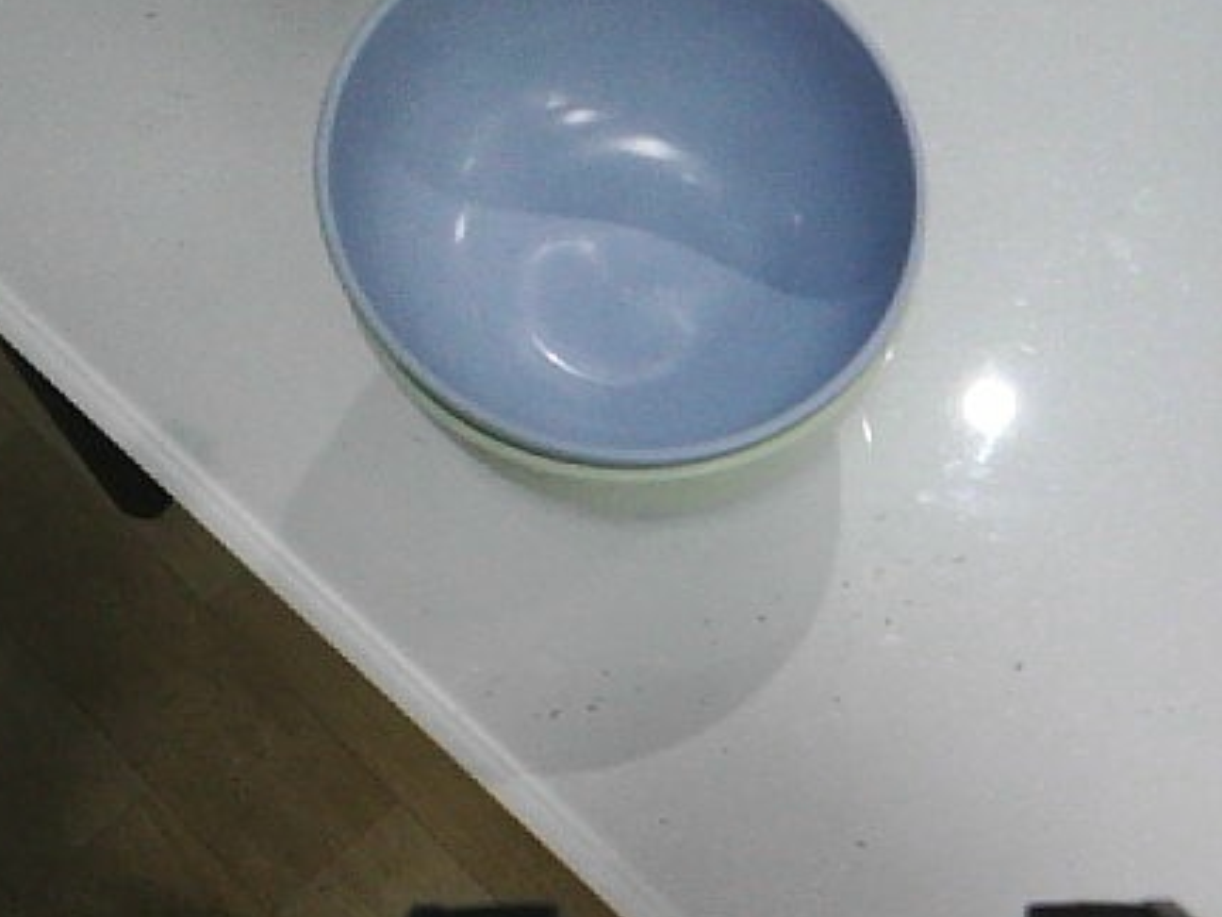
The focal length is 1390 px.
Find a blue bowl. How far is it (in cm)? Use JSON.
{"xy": [618, 213], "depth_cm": 37.2}
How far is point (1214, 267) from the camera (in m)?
0.401
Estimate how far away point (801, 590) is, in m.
0.357
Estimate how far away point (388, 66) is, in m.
0.318
